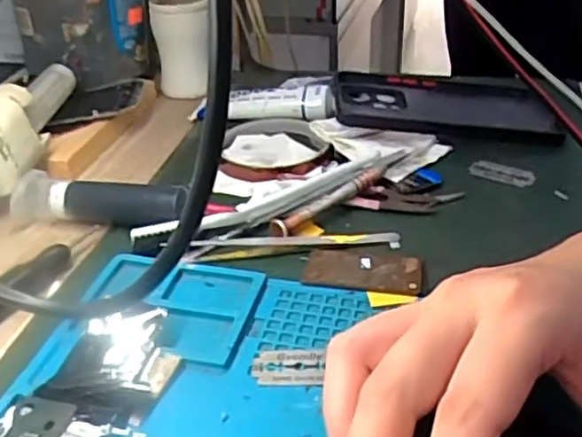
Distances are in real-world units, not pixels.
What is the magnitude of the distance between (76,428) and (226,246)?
138 mm

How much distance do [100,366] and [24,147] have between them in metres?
0.177

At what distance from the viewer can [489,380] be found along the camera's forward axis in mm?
210

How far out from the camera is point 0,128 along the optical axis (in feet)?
1.303

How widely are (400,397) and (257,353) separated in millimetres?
106

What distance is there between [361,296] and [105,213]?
16.3 cm

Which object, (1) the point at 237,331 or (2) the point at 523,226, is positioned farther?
(2) the point at 523,226

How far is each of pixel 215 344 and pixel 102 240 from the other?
123mm

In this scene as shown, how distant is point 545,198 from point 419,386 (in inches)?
9.38

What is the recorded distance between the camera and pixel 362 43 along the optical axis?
4.288ft

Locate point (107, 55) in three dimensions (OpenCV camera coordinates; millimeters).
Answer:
(-154, -137, 562)

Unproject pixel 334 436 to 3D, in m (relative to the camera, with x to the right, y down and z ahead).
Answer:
(0.015, 0.073, 0.232)

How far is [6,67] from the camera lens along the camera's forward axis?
25.08 inches

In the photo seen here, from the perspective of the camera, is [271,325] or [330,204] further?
[330,204]

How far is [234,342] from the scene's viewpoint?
1.036 feet

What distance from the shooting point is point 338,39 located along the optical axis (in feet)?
3.917

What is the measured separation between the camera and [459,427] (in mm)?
206

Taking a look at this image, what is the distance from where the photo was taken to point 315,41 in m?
1.170

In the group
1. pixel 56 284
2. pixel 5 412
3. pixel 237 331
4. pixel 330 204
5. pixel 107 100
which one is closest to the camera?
pixel 5 412

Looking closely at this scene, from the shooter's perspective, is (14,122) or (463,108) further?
(463,108)

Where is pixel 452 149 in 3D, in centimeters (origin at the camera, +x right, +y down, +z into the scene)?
(11.1, -4.8, 47.0)

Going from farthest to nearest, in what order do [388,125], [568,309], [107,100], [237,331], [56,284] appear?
[107,100] → [388,125] → [56,284] → [237,331] → [568,309]

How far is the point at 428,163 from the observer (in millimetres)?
459
